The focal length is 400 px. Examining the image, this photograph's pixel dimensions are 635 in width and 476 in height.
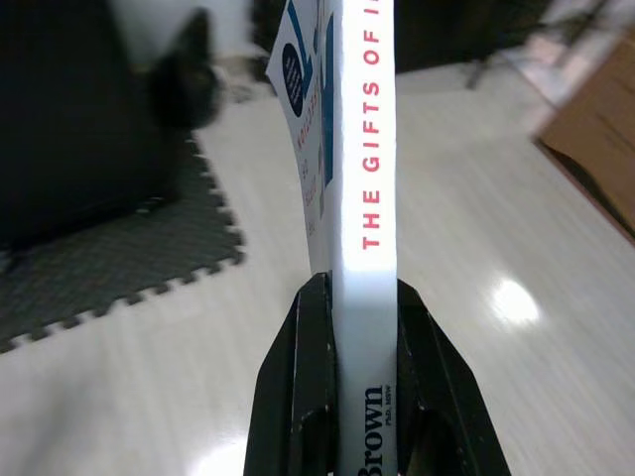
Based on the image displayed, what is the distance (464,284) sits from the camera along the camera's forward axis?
2.870ft

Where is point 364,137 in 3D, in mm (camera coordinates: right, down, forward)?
(10, -19, 82)

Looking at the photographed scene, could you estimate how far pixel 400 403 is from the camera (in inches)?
2.79

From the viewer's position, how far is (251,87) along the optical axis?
1.110 meters

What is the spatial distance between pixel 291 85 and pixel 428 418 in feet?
0.424

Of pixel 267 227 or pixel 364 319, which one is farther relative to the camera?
pixel 267 227

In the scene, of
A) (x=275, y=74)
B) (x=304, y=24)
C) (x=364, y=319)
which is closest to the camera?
(x=364, y=319)

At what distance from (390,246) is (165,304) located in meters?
0.802

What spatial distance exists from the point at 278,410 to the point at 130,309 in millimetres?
824

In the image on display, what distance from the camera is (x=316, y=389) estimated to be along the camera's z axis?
6.3 centimetres

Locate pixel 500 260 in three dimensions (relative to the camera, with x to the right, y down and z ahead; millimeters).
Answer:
(422, 67, 918)

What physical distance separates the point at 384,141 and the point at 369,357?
4.3cm

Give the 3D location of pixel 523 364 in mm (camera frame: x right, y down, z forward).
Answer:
(417, 271, 804)

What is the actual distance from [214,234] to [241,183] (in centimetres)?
14.7

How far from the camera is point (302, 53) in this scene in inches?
5.35

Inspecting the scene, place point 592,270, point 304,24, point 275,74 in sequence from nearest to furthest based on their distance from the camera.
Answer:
point 304,24 < point 275,74 < point 592,270

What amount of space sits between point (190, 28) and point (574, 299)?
1068 millimetres

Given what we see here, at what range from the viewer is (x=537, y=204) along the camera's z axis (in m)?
1.022

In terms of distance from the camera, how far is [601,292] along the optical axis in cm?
90.8

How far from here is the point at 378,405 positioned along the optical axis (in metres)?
0.071

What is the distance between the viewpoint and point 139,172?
2.678ft

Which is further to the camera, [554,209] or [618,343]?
[554,209]

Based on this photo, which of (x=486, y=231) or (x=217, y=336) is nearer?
(x=217, y=336)
